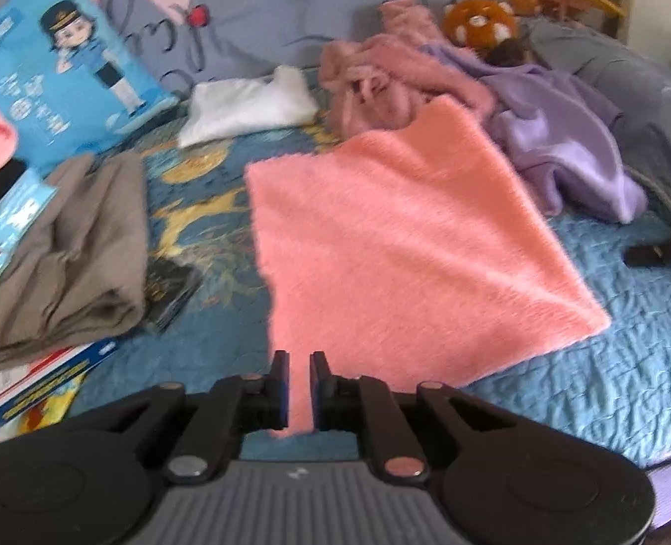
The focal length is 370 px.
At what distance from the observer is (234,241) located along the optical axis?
1.129 ft

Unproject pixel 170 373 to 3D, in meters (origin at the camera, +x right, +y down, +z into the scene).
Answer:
(-0.125, 0.079, 0.256)

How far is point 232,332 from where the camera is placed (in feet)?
0.910

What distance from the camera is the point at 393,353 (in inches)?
10.09

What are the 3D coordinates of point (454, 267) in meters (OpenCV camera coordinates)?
(0.098, -0.004, 0.293)

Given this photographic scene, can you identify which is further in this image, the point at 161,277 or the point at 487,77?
the point at 487,77

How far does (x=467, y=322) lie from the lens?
0.265 metres

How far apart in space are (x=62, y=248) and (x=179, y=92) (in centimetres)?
44.9

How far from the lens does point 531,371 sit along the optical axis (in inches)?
9.62

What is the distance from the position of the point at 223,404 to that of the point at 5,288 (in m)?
0.306

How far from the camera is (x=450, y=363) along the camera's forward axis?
0.248 m

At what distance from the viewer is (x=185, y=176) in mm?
437

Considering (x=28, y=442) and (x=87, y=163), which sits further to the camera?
(x=87, y=163)

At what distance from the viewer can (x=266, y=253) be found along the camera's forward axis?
317 millimetres

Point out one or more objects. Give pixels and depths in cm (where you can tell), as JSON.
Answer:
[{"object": "box", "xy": [43, 376], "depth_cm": 22.8}, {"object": "folded brown cloth", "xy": [63, 252], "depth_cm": 28.3}, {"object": "purple garment", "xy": [560, 143], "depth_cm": 34.8}, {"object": "white cloth", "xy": [247, 103], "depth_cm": 49.2}, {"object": "blue quilted bed", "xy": [610, 381]}, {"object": "blue cartoon cushion", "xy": [38, 53], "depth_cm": 36.0}]

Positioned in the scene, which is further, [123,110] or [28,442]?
[123,110]

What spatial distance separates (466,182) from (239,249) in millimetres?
235

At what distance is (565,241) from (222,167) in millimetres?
414
